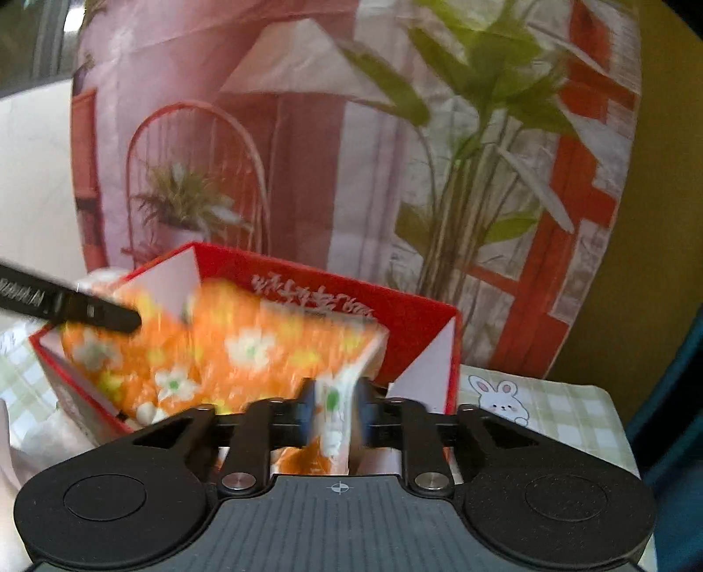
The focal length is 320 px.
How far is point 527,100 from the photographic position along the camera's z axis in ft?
0.947

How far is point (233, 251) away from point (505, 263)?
34.1cm

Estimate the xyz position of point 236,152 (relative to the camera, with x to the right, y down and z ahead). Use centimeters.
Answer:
(-16.0, -24.9, 47.3)

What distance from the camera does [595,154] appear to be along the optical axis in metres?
0.280

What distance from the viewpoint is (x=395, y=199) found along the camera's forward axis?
0.420 meters

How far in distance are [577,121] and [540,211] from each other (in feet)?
0.442

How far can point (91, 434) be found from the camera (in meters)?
0.184

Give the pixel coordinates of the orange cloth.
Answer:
(246,352)

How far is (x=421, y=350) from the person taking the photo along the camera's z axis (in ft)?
1.009

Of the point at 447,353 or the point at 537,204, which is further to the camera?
the point at 537,204

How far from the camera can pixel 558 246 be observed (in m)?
0.355

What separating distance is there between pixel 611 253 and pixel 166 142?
76.3cm

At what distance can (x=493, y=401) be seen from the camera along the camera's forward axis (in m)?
0.359

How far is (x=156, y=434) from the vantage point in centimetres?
6.7

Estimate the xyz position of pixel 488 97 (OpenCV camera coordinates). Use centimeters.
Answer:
(18.6, -25.4, 30.9)

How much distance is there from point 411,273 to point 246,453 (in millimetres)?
422

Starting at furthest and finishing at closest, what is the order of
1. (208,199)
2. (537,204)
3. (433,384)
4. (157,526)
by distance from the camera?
1. (208,199)
2. (537,204)
3. (433,384)
4. (157,526)

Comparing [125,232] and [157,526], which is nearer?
[157,526]
